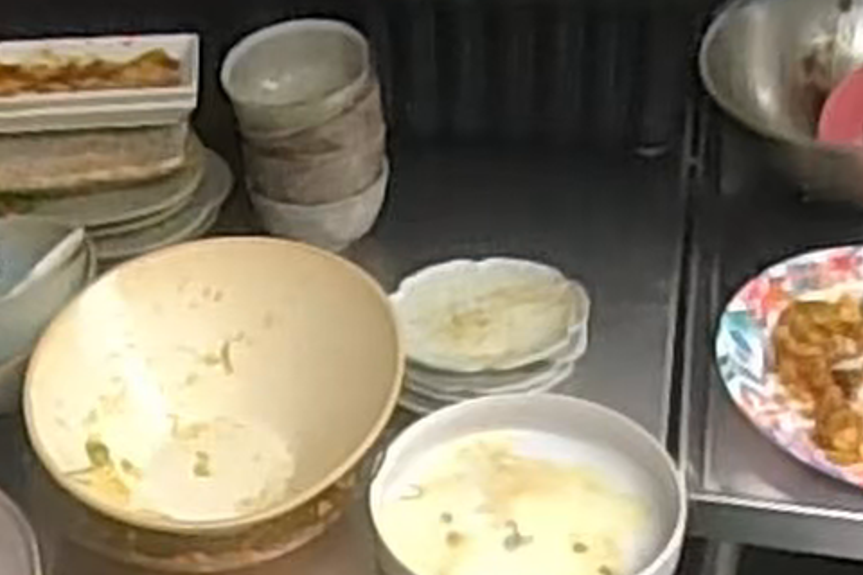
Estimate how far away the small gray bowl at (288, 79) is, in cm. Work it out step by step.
Opposite edges: (220, 78), (376, 78)
Physical size ≈ 12.0 cm
Size in pixels = 376 − 220 = 156 px
Focal length ≈ 1430 px
Depth = focal length × physical size / size in pixels = 1430 × 12.0 / 156 = 110.0 cm
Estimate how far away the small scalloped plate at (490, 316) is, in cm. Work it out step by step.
Opposite edges: (398, 324), (589, 305)
Physical size ≈ 13.5 cm
Size in pixels = √((589 − 398)² + (324 − 305)²) = 192 px
Depth = focal length × physical size / size in pixels = 1430 × 13.5 / 192 = 100.5 cm
